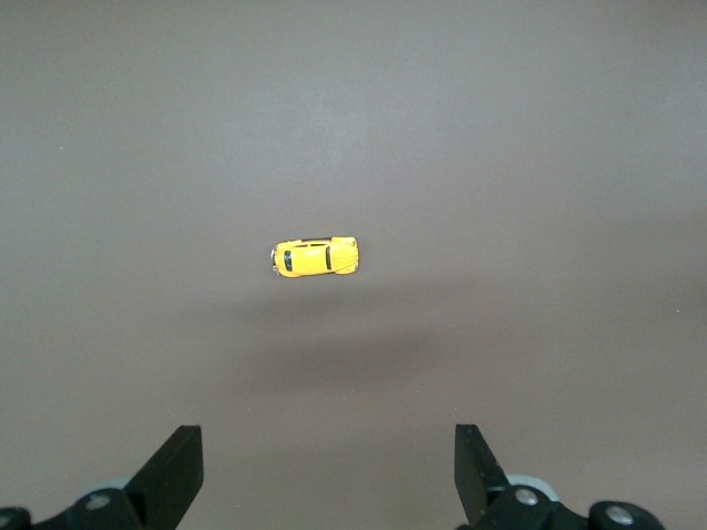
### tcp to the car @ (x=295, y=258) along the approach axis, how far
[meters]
0.373 meters

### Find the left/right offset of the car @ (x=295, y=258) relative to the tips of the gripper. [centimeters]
6.7 centimeters left

